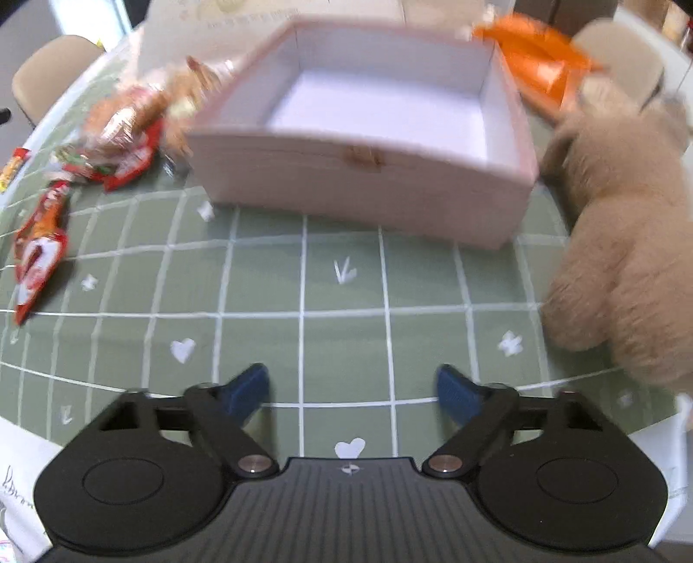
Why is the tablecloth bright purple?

It isn't purple; it's green.

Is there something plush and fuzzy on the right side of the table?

Yes, a fuzzy brown plush toy is on the right.

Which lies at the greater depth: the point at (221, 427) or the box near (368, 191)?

The box near (368, 191).

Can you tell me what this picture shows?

A black two-fingered gripper reaches over a table with a patterned cloth, where an open pinkish box sits between some shiny wrapped packets and a brown plush toy.

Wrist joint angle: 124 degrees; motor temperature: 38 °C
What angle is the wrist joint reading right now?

The wrist joint angle reads 124 degrees.

